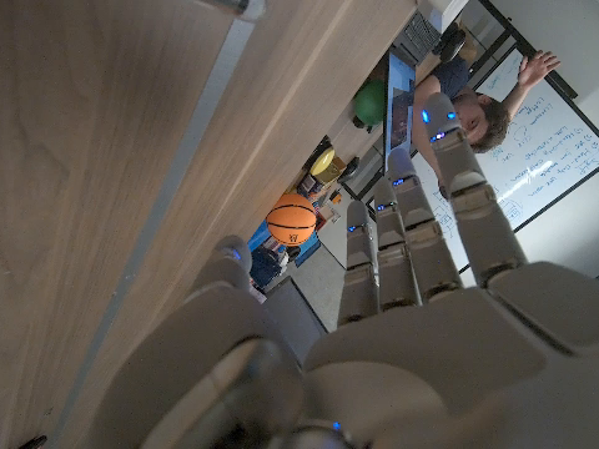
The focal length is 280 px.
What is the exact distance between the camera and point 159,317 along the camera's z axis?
502 millimetres

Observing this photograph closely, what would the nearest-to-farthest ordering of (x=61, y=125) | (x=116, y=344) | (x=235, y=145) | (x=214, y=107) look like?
1. (x=61, y=125)
2. (x=214, y=107)
3. (x=235, y=145)
4. (x=116, y=344)

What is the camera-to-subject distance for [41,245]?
0.20 m

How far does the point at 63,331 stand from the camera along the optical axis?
0.983ft

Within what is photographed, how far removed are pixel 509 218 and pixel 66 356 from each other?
6.743ft

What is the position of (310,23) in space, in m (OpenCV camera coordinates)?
(0.010, -0.146, 0.227)

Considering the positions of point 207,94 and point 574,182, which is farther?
point 574,182

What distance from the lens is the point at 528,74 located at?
3.290ft

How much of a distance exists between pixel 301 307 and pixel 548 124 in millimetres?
1656

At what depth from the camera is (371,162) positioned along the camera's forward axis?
2023 mm

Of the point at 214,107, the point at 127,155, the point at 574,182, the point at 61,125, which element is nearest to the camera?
the point at 61,125

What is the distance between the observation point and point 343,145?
78.3 centimetres

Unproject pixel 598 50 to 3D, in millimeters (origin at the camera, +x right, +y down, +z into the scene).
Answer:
(1688, -907, 1400)

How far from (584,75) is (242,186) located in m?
2.18

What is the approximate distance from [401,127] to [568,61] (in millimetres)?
1730

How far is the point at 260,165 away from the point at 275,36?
15.4cm

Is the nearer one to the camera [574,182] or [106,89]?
[106,89]

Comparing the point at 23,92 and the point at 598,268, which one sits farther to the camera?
the point at 598,268

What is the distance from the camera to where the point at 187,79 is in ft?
0.61

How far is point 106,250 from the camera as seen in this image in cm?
25.5

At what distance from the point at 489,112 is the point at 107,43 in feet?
4.37

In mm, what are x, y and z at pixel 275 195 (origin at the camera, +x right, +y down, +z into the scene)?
(-38, -45, 484)

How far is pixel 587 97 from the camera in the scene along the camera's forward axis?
146.8 centimetres
